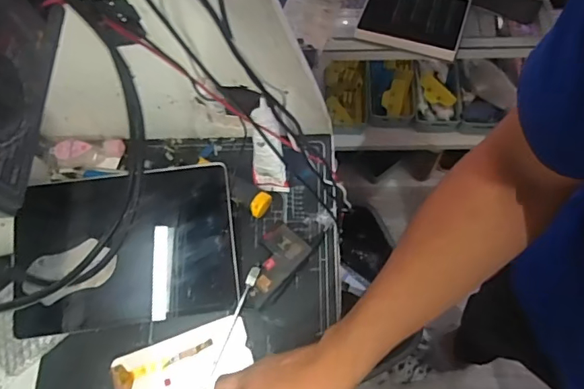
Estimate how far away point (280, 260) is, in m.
0.588
